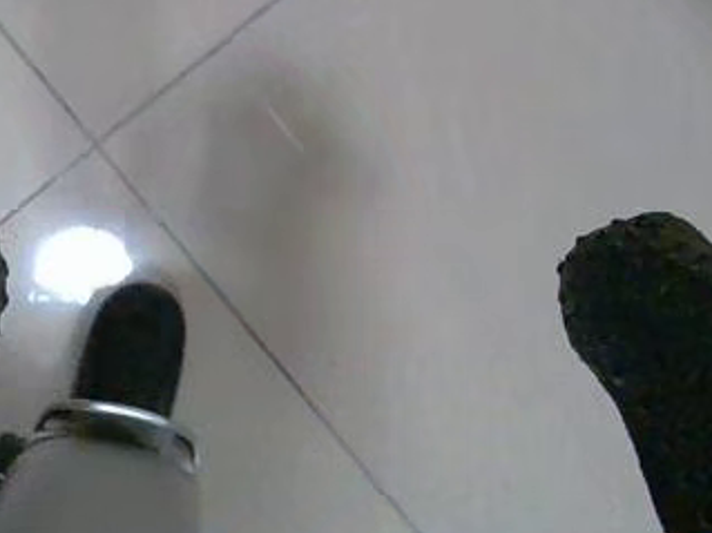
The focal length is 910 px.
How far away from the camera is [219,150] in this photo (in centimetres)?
60.5

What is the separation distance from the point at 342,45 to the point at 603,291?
53.5cm

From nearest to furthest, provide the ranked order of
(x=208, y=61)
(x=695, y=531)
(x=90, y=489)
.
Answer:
(x=695, y=531) < (x=90, y=489) < (x=208, y=61)

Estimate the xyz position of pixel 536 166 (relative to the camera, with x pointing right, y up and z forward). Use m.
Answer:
(0.123, 0.070, 0.641)

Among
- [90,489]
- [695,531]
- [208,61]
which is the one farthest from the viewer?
[208,61]

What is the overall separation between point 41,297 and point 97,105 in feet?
0.445

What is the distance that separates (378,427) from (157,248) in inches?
7.61

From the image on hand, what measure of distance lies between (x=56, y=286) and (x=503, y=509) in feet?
1.119

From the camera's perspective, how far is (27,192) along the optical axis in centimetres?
58.7

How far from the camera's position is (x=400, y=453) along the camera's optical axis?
644mm

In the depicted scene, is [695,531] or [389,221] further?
[389,221]

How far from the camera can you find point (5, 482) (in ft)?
0.915

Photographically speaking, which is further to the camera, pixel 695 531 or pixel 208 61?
pixel 208 61

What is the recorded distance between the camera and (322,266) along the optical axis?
623mm

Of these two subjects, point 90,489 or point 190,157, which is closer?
point 90,489

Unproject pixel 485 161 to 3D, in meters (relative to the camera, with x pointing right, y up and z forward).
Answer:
(0.088, 0.073, 0.635)

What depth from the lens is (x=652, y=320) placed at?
92 mm

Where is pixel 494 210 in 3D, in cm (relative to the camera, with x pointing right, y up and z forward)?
(9.3, 3.9, 63.9)

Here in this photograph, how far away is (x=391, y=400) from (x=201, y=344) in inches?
5.30

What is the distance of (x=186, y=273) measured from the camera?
0.610 metres

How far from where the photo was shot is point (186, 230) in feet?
1.991

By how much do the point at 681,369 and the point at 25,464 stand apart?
245 millimetres

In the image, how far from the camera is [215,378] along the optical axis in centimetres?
62.5
